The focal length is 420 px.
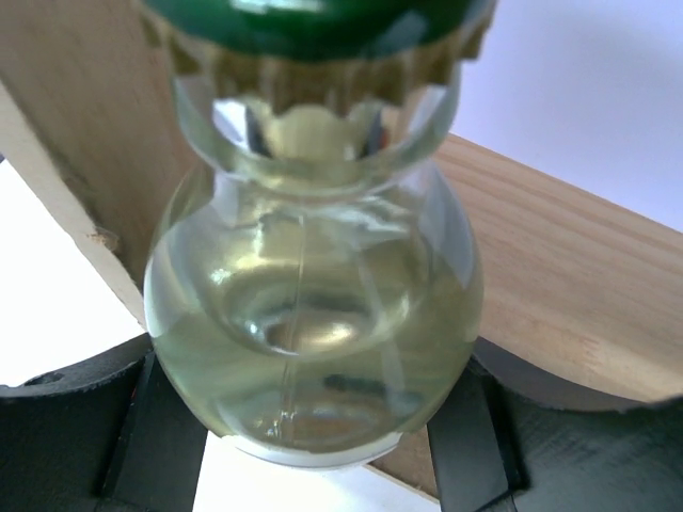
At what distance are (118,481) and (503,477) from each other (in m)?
0.050

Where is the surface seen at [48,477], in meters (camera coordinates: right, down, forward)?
(-0.030, 0.023, 0.043)

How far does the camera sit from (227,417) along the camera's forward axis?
0.278 feet

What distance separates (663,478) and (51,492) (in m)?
0.056

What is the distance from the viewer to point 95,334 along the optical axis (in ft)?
1.257

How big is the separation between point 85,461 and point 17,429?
0.013 metres

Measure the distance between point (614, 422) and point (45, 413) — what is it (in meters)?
0.052

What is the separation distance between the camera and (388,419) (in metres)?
0.086

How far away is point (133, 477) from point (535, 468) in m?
0.053

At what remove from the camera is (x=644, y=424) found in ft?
0.103

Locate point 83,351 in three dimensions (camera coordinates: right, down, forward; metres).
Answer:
(-0.232, 0.084, 0.374)

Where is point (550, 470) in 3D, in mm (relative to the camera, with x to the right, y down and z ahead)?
(19, 19, 36)

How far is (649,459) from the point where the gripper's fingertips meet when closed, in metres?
0.123

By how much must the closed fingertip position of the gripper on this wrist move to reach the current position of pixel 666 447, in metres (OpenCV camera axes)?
(0.030, -0.004, -0.119)

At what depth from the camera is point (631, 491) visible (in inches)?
1.13

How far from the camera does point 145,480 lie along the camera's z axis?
2.44 inches

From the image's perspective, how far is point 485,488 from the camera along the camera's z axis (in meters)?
0.052

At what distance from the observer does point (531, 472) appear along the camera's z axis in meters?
0.040

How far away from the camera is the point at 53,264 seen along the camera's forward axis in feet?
1.345
